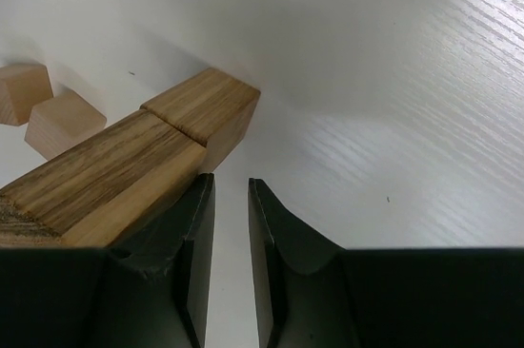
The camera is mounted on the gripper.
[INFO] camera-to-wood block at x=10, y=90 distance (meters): 0.213
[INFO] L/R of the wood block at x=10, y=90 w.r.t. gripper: left
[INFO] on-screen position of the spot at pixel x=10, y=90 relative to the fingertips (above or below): above
